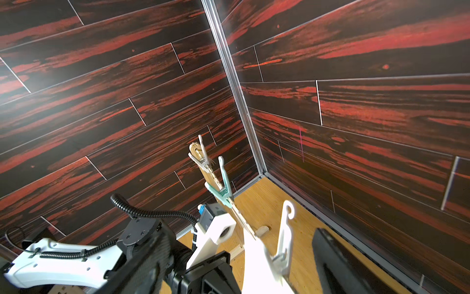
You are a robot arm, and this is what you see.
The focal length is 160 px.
* **fingers to the small pale teal plastic clothespin forward along the approach axis:** 0.14 m
* **the small pale teal plastic clothespin left-right relation to gripper:** Left
